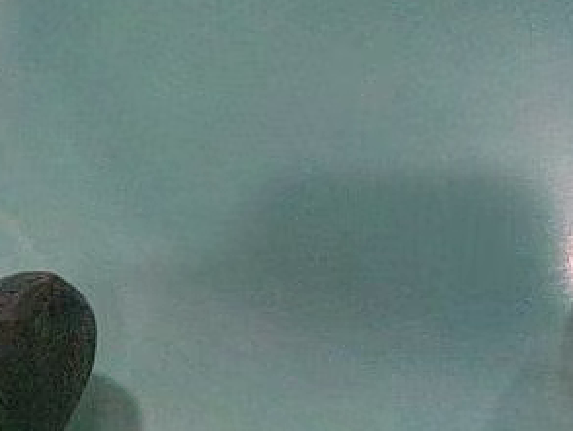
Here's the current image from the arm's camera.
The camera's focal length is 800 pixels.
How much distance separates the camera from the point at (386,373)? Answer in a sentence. The point at (386,373) sits 0.111 meters from the camera.
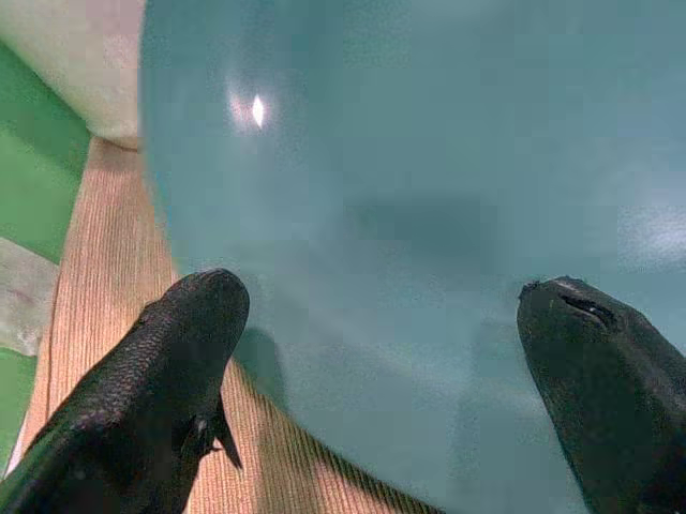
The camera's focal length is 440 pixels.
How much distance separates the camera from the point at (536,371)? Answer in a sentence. The point at (536,371) sits 0.089 meters from the camera.
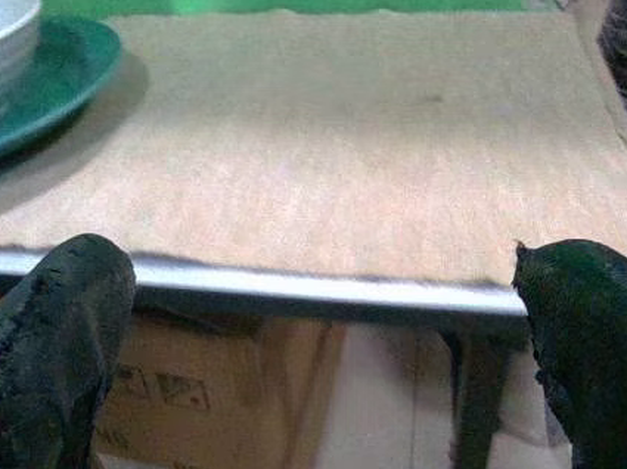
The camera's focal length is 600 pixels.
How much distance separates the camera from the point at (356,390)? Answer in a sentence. The point at (356,390) sits 0.986 meters from the camera.
